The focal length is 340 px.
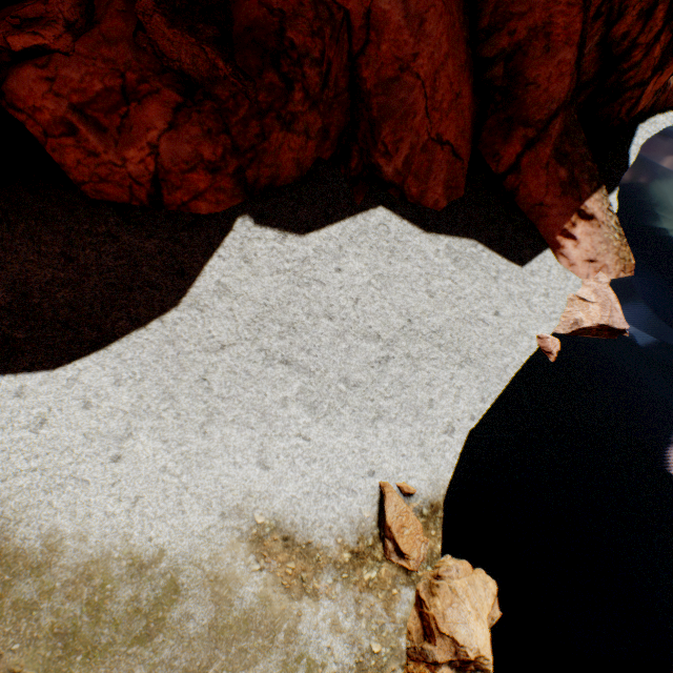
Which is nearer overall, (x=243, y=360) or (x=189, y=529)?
(x=189, y=529)

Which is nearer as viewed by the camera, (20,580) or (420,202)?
(20,580)

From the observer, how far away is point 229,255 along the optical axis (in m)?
7.83

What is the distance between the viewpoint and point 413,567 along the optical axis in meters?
6.78

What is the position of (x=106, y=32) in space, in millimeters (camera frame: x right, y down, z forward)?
(-4740, -6280, 6941)

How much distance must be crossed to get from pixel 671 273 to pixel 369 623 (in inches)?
621

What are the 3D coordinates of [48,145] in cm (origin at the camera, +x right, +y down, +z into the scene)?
(-625, -415, 732)

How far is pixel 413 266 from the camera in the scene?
9203 millimetres

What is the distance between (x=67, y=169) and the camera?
7.39 meters

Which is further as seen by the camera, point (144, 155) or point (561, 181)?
point (561, 181)

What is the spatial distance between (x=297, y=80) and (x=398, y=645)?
1163 cm

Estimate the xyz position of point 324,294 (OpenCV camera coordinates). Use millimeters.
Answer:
(-293, -1008, 8164)

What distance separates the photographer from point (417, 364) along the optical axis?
8555 mm

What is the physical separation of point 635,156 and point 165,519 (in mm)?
24531

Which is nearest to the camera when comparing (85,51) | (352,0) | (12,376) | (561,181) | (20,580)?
(20,580)

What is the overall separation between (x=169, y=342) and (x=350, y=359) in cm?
399

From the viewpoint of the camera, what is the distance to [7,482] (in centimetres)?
564

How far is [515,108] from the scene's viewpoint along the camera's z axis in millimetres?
10852

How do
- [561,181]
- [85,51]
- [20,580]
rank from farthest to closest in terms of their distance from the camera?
1. [561,181]
2. [85,51]
3. [20,580]

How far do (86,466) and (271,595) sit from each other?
13.0 feet

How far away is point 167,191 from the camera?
24.9 ft

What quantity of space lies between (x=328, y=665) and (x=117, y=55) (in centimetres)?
1232

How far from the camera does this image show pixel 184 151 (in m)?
7.25
